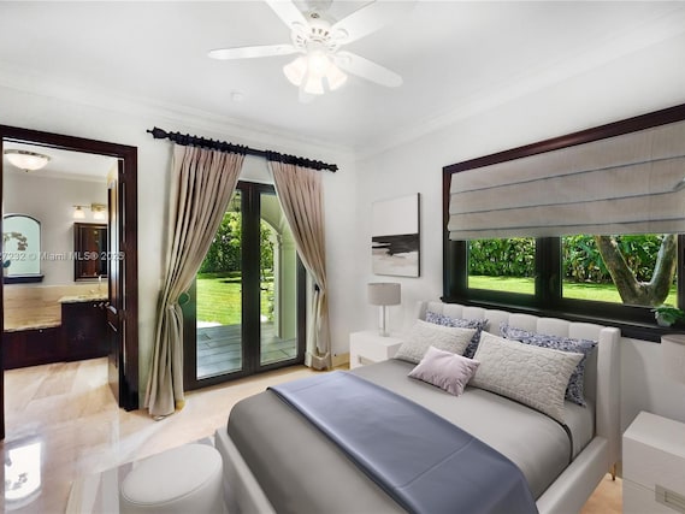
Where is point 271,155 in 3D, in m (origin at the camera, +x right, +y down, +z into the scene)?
(-0.76, -1.10, 3.62)

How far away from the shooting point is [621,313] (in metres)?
2.12

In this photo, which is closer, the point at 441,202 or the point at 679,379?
the point at 679,379

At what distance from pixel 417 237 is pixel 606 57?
198 centimetres

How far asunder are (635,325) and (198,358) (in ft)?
12.0

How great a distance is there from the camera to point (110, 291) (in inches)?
140

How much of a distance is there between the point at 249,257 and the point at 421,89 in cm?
237

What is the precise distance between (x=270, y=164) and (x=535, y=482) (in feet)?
11.1

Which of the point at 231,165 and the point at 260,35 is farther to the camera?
the point at 231,165

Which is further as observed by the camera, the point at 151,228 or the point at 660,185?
the point at 151,228

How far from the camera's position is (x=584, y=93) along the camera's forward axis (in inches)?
87.0

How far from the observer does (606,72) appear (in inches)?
82.8

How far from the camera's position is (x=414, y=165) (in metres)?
3.48

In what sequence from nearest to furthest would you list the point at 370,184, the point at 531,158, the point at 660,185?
the point at 660,185
the point at 531,158
the point at 370,184

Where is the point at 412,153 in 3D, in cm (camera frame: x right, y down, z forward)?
(75, -111, 350)

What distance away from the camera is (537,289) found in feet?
8.39

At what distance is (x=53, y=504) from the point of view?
1.92 m

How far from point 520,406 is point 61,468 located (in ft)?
9.53

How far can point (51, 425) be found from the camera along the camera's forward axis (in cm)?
275

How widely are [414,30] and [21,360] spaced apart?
17.4 ft

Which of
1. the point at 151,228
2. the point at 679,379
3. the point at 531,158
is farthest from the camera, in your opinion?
the point at 151,228

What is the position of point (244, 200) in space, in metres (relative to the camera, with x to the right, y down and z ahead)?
(-1.05, -0.61, 3.63)

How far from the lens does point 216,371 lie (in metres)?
3.55
